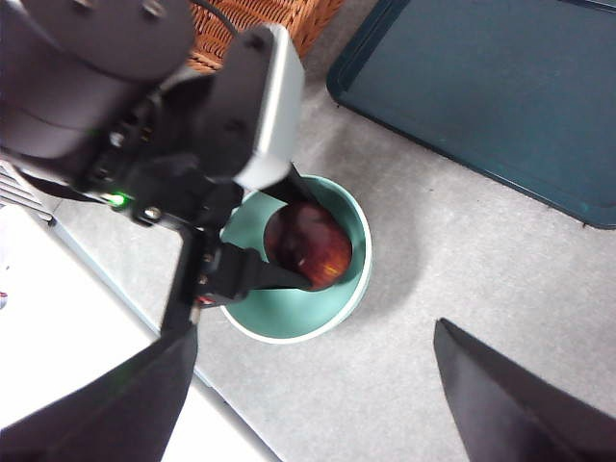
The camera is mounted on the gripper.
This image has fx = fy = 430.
### is the teal bowl @ <281, 315> right of the gripper?
No.

### Straight-line check: does the basket @ <304, 18> lie within 0.1 m of the fingertips?
No.

### Toward the teal bowl @ <281, 315> in the image: is the basket @ <304, 18> moved up or down?
down

